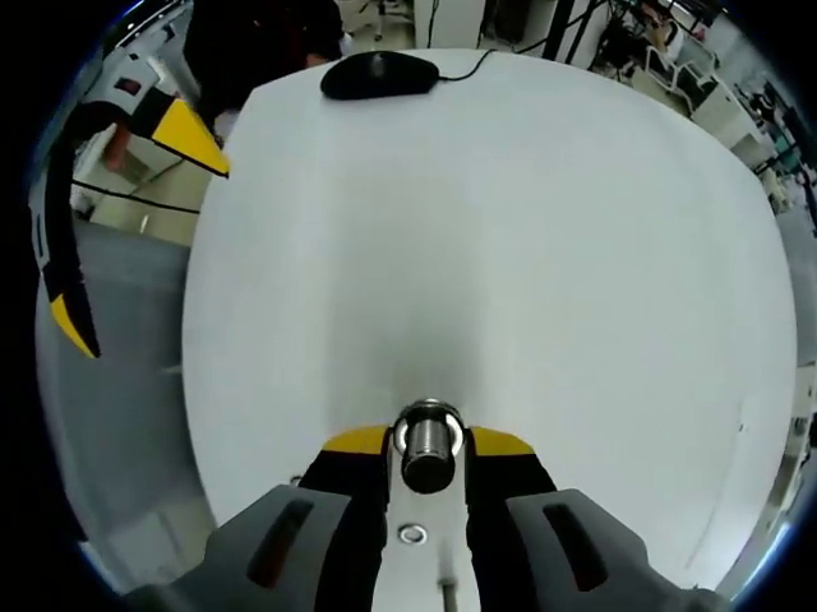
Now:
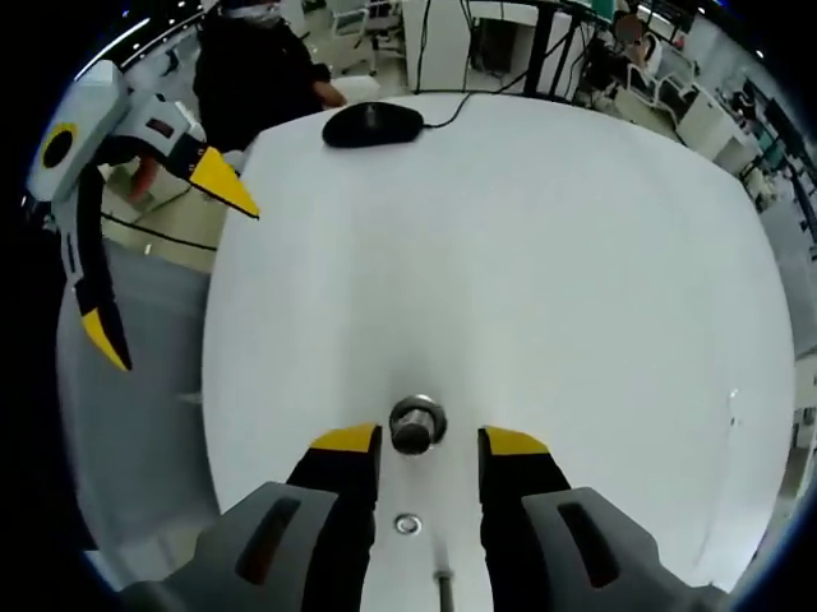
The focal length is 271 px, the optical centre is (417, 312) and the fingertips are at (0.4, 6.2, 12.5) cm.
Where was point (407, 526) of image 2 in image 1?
[411, 535]
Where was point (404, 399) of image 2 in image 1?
[414, 402]
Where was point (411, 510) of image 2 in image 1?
[416, 520]
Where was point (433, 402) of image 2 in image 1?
[442, 402]
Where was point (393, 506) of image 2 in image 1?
[399, 514]
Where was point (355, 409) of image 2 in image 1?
[350, 401]
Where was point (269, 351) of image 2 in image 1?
[252, 331]
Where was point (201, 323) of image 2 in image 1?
[180, 298]
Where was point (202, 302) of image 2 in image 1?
[181, 276]
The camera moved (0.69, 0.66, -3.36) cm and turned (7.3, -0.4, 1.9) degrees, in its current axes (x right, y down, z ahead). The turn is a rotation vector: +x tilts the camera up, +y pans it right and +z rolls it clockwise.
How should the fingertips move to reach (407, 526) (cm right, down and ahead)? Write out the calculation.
In image 1: (411, 535)
Lens distortion: too large to triangulate
Depth ≈ 15.2 cm
Right of the camera ≈ -0.7 cm
Down from the camera ≈ 15.6 cm
Offset = (right, down, depth) − fingertips = (-0.7, 15.6, 15.2) − (0.4, 6.2, 12.5) = (-1.1, 9.4, 2.7) cm
Between the fingers? no
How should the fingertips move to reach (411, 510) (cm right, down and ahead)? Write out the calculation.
In image 1: (416, 520)
Lens distortion: noticeable, but triangulation still works here
Without the rotation = (416, 520) rotated by (-7.3, 0.4, -1.9) degrees = (426, 581)
Disparity in y = 581 − 510 = 71 px
Pixels from centre = 581 − 312 = 269 px
Depth = (focal length × move down − pixels from centre × move ahead) ÷ disparity = (271 × 0.66 − 269 × (-3.36)) ÷ 71 = (178.86 − (-903.84)) ÷ 71 = 1082.7 ÷ 71 = 15.2 cm
Right of the camera ≈ -0.4 cm
Down from the camera ≈ 13.8 cm
Offset = (right, down, depth) − fingertips = (-0.4, 13.8, 15.2) − (0.4, 6.2, 12.5) = (-0.8, 7.6, 2.7) cm
Between the fingers? no
